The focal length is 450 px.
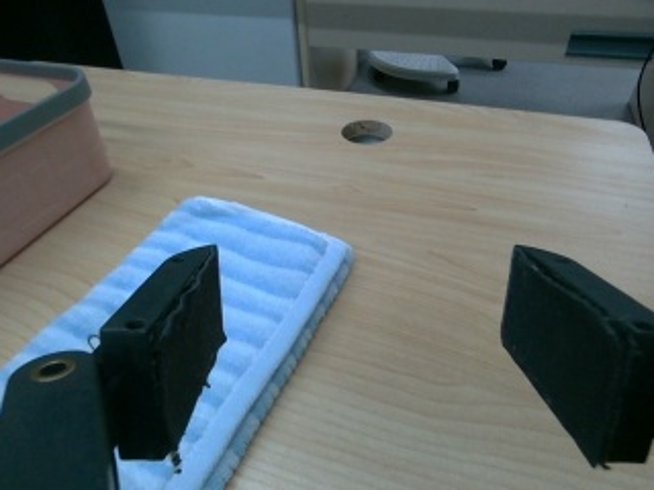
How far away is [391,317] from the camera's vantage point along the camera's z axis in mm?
260

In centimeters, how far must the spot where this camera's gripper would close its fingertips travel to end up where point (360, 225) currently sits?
21.4

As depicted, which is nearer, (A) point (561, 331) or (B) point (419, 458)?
(A) point (561, 331)

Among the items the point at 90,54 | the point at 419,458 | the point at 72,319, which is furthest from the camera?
the point at 90,54

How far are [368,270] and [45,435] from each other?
0.246 m

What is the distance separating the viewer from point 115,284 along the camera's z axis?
10.31 inches

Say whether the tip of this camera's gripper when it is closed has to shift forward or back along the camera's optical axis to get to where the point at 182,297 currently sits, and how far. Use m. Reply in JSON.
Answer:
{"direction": "back", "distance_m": 0.036}

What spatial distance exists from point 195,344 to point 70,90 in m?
0.317

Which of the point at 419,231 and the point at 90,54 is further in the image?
the point at 90,54

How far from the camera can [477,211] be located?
330mm

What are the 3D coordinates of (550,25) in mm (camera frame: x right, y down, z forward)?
(601, -590, 1186)

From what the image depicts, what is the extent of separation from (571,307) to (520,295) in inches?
0.60

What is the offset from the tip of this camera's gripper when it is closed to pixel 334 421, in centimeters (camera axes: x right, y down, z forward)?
(-0.5, 7.8, 10.1)

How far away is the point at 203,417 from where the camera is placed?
0.661 feet

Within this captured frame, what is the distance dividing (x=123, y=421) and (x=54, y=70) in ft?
1.258

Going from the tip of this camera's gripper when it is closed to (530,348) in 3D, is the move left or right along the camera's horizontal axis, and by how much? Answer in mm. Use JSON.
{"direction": "right", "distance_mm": 32}

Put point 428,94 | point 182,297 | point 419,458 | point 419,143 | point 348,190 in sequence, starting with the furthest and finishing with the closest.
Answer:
point 428,94, point 419,143, point 348,190, point 419,458, point 182,297

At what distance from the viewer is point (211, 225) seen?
0.975ft

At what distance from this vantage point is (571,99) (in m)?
1.729

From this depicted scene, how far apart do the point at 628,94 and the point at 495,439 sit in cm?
200.2

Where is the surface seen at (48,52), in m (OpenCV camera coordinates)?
(-0.868, -0.602, 1.366)

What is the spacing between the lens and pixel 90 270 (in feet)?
0.993

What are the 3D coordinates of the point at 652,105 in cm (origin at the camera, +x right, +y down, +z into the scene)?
(101.1, -43.5, 137.2)

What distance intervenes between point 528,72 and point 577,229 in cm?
191.9

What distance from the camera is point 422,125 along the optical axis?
1.427 ft

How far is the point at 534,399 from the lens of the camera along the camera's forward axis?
217mm

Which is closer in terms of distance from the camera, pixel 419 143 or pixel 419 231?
pixel 419 231
